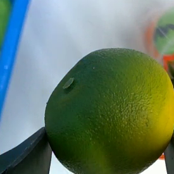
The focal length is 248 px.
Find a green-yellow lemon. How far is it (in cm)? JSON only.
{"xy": [111, 113], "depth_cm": 10.8}
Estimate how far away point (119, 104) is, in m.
0.108
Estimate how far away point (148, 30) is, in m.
0.457
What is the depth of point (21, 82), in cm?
40.5
